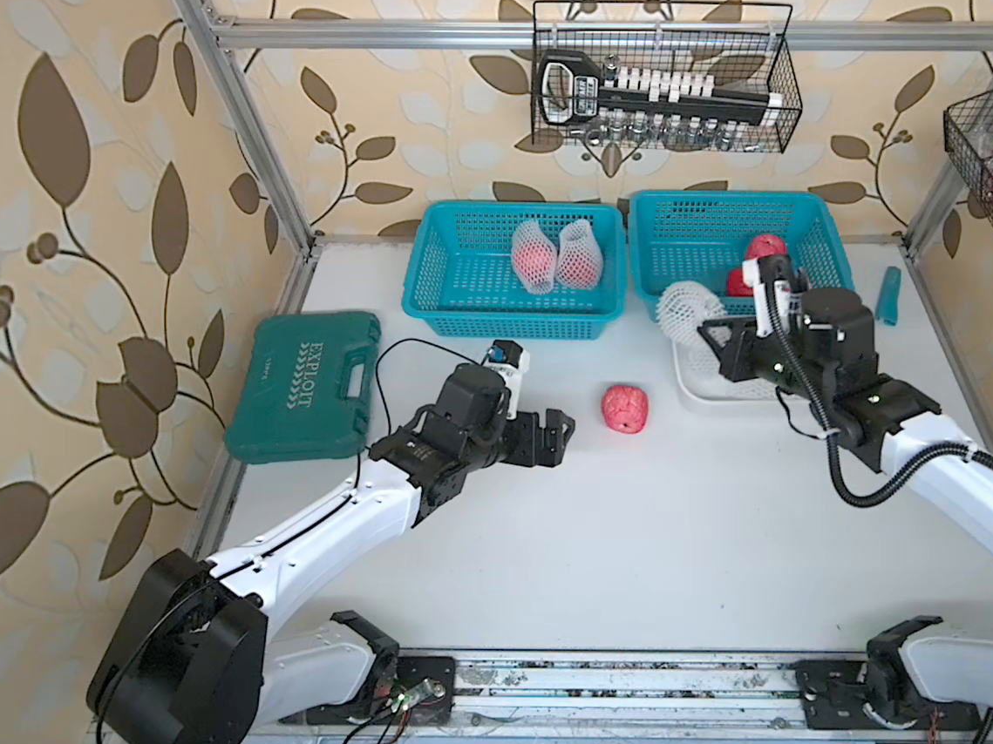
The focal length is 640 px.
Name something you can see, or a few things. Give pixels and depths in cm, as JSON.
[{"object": "green plastic tool case", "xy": [307, 390], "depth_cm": 96.5}]
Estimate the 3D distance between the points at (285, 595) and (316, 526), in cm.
6.0
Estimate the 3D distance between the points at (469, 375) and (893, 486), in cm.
40.2
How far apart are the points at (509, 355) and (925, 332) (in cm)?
75.6
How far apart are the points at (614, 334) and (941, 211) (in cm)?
66.0
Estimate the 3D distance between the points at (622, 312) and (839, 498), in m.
0.500
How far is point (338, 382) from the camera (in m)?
0.978
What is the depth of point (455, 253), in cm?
119.5
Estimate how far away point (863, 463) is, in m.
0.608
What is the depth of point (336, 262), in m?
1.223
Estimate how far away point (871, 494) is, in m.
0.550
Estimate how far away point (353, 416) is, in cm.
93.8
